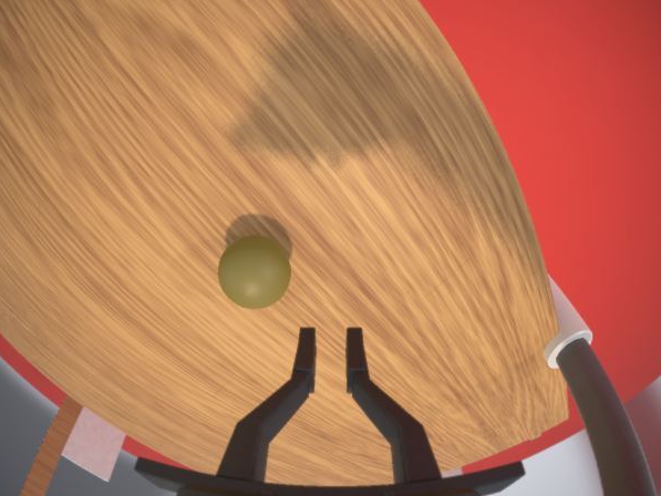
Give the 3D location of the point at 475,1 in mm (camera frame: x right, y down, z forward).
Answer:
(446, -761, 663)

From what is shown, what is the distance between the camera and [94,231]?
0.291 metres

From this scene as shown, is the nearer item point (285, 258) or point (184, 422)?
point (285, 258)

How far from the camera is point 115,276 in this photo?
1.064 feet

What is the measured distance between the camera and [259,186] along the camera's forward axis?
0.264 metres

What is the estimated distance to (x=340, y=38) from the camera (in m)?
0.197

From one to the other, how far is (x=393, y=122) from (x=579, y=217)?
4.309 feet

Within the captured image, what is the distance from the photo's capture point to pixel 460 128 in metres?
0.232

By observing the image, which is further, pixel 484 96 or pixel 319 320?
pixel 484 96

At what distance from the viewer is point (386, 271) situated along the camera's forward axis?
0.310 metres

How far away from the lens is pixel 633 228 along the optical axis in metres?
1.046

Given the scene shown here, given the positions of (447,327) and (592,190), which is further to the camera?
(592,190)

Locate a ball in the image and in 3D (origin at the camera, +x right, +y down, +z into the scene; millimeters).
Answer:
(254, 272), at (-61, 20, 240)

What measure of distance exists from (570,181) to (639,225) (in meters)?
0.676

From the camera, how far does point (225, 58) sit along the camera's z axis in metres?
0.204

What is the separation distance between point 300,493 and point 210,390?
0.450m

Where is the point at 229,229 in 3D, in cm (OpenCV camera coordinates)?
(-9.8, -1.8, 28.8)

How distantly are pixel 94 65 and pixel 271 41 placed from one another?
0.584ft
